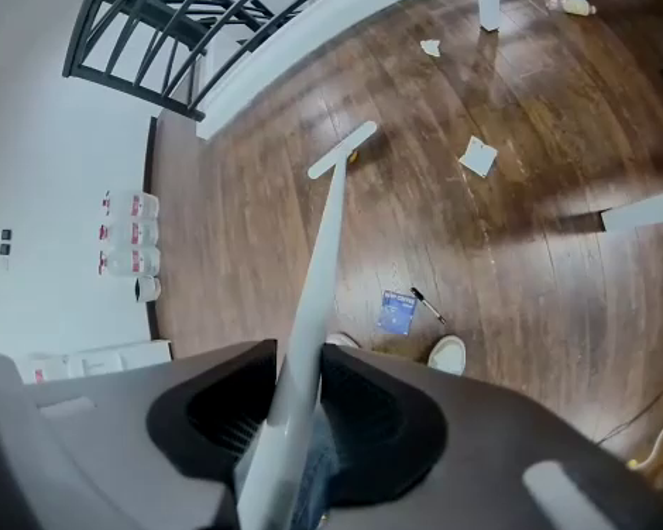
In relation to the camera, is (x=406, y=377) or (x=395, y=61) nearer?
(x=406, y=377)

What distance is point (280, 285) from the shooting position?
0.884m

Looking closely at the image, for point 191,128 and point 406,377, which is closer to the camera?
point 406,377

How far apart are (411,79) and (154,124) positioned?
2932 mm

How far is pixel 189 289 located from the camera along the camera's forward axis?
1.279 meters

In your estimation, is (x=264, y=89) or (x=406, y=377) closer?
(x=406, y=377)

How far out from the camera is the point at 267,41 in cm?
74.3

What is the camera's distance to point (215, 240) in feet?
3.623

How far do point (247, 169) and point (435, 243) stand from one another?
3.002 ft

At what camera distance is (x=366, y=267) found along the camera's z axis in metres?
0.708

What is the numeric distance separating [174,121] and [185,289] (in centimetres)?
170.4

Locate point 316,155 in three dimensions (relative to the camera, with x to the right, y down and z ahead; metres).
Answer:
(-0.051, -0.429, 0.768)

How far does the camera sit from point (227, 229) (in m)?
1.045

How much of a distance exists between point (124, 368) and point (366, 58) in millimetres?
2465

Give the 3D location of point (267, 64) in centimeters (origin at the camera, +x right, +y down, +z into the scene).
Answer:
(-30.1, -102.5, 77.5)

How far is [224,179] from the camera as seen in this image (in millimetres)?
1053

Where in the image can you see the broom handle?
(315, 293)

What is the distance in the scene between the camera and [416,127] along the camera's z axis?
1.939 ft
